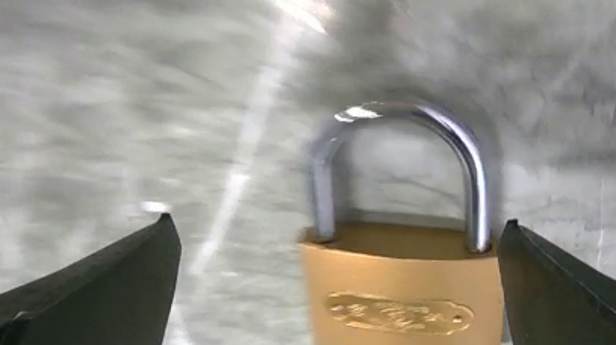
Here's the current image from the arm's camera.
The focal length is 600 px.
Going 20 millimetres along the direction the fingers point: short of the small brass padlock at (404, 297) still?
no
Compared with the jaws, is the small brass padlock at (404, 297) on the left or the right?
right
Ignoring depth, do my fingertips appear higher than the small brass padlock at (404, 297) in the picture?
yes
